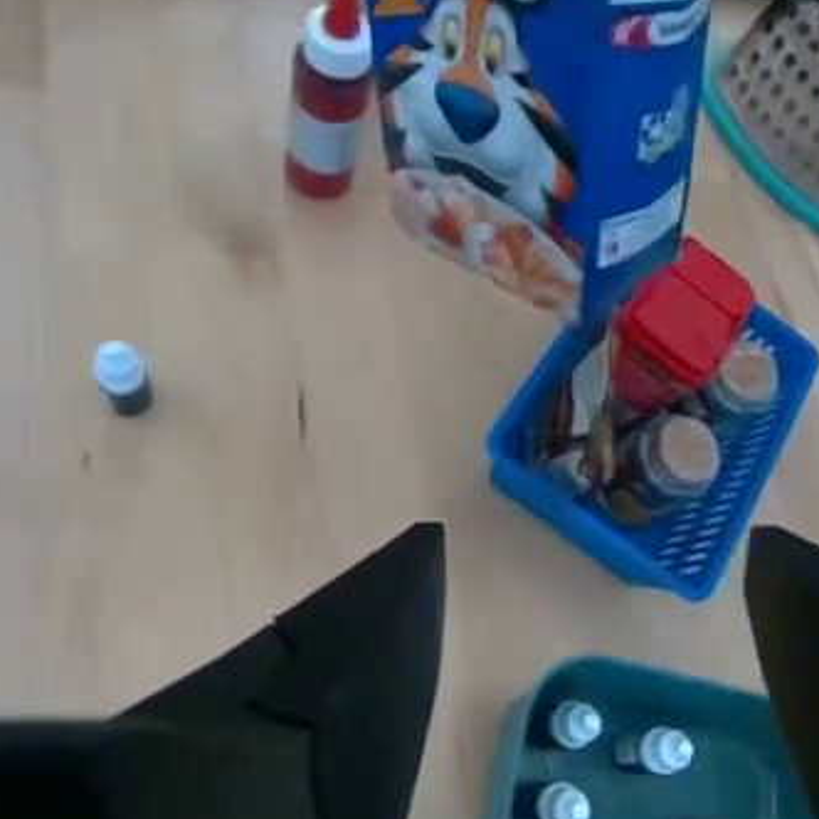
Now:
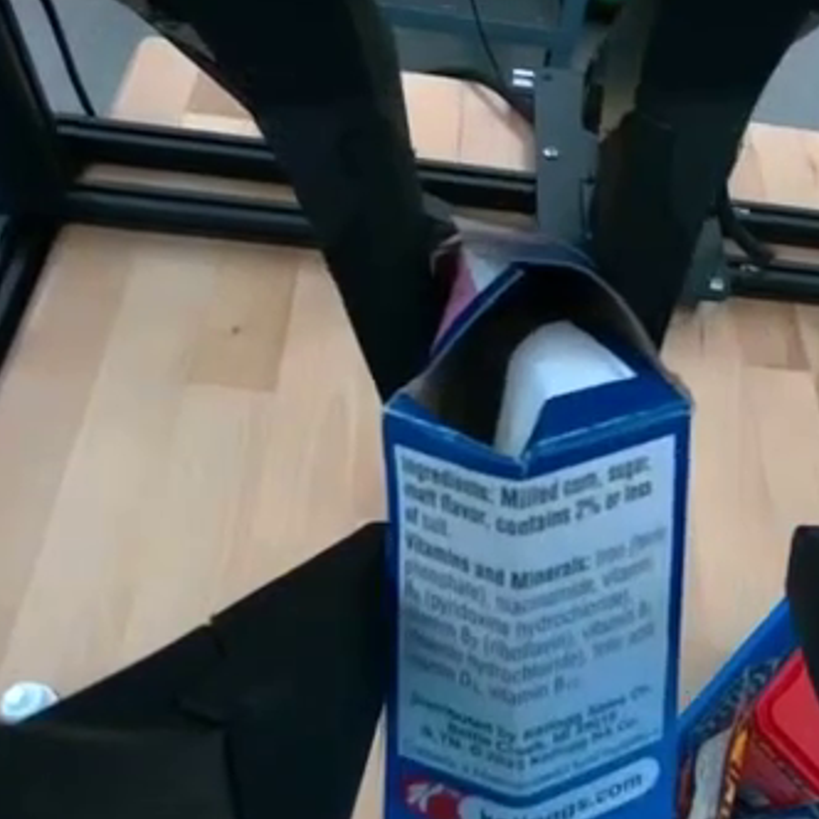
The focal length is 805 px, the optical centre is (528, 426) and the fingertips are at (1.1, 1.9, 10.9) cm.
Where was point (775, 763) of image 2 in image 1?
[644, 367]
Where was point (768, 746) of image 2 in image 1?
[637, 351]
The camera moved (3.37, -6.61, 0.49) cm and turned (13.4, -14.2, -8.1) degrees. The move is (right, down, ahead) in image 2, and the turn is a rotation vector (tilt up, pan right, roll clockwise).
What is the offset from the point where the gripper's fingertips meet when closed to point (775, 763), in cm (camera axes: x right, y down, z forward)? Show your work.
In image 1: (644, 367)
Lens distortion: small
With the camera's turn undone = (644, 367) rotated by (-13.4, 14.2, 8.1) degrees = (857, 593)
Parallax in y = 593 - 763 = -170 px
Pixels from centre = 593 - 426 = 167 px
Depth = (focal length * move down - pixels from centre * move ahead) / parallax = (805 * (-6.61) - 167 * 0.49) / (-170) = (-5321.05 - 81.83) / (-170) = -5402.88 / (-170) = 31.8 cm
Right of the camera ≈ 9.9 cm
Down from the camera ≈ 13.4 cm
Offset = (right, down, depth) - fingertips = (9.9, 13.4, 31.8) - (1.1, 1.9, 10.9) = (8.8, 11.5, 20.9) cm
Would the fingertips close on that exact spot? no
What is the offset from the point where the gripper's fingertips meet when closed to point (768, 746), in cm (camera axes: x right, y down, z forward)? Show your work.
In image 1: (637, 351)
Lens distortion: small
With the camera's turn undone = (637, 351) rotated by (-13.4, 14.2, 8.1) degrees = (850, 574)
Parallax in y = 574 - 746 = -172 px
Pixels from centre = 574 - 426 = 148 px
Depth = (focal length * move down - pixels from centre * move ahead) / parallax = (805 * (-6.61) - 148 * 0.49) / (-172) = (-5321.05 - 72.52) / (-172) = -5393.57 / (-172) = 31.4 cm
Right of the camera = (x - centre x) * depth / focal length = (768 - 528) * 31.4 / 805 = 9.4 cm
Down from the camera = (y - centre y) * depth / focal length = (746 - 426) * 31.4 / 805 = 12.5 cm
Offset = (right, down, depth) - fingertips = (9.4, 12.5, 31.4) - (1.1, 1.9, 10.9) = (8.3, 10.6, 20.5) cm
Would the fingertips close on that exact spot? no
